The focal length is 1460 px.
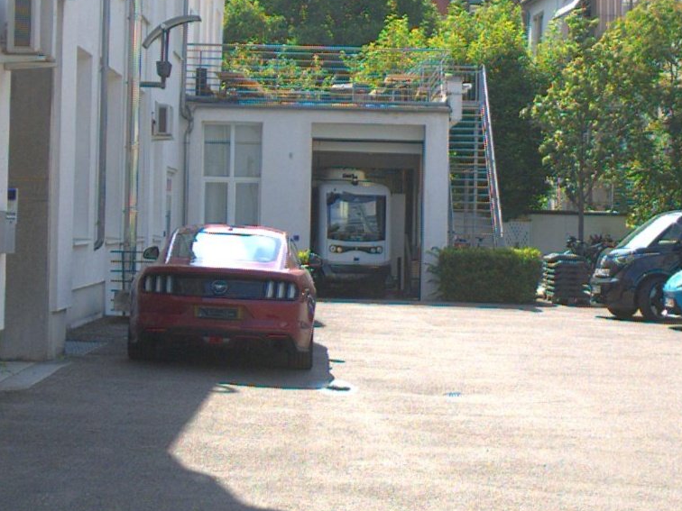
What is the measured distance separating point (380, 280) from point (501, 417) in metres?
21.5

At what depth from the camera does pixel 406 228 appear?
35.8 m

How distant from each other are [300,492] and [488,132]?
30.7m

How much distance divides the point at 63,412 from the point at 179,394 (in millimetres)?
1655

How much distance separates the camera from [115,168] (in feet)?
73.6

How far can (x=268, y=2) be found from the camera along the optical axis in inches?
2422

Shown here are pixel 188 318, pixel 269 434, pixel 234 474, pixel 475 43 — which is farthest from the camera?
pixel 475 43

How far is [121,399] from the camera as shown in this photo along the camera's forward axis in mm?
11775

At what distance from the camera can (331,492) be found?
803cm

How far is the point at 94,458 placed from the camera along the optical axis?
896 centimetres

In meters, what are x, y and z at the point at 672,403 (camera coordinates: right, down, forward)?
(2.87, 1.22, 12.65)

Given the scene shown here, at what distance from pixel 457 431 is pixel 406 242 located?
25.3m

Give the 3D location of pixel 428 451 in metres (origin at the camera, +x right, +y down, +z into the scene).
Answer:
(0.58, 1.25, 9.76)

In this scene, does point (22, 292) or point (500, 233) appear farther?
point (500, 233)

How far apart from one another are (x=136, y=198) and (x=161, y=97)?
556cm

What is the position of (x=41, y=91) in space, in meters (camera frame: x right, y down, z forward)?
(-2.94, -1.53, 14.29)

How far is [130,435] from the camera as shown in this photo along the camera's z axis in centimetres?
990

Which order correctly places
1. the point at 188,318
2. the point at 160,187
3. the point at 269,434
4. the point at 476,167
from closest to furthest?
1. the point at 269,434
2. the point at 188,318
3. the point at 160,187
4. the point at 476,167

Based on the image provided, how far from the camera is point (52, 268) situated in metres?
14.4

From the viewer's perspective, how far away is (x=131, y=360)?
1494cm

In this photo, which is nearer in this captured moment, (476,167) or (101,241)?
(101,241)

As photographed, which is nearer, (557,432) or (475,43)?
(557,432)

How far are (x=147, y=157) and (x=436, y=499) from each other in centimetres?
1794
